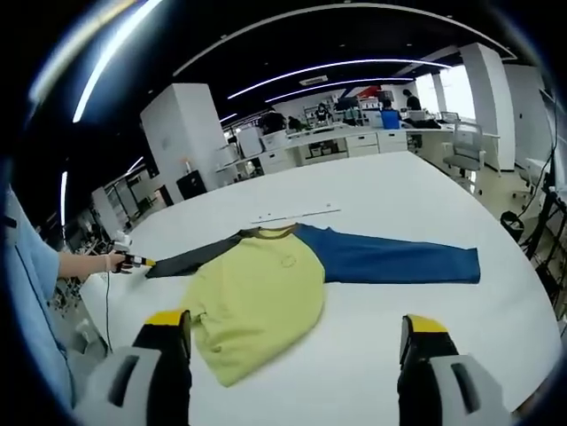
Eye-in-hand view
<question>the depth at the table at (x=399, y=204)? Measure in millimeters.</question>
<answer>461 mm</answer>
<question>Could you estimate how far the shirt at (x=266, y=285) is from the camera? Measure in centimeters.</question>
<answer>34.8 cm</answer>
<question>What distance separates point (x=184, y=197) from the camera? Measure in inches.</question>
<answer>100.4 in</answer>
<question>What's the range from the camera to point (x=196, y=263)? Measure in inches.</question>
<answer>19.1 in</answer>
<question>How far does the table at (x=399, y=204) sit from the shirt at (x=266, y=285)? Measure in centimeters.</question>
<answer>40.5 cm</answer>
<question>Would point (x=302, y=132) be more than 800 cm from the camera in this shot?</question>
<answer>no</answer>
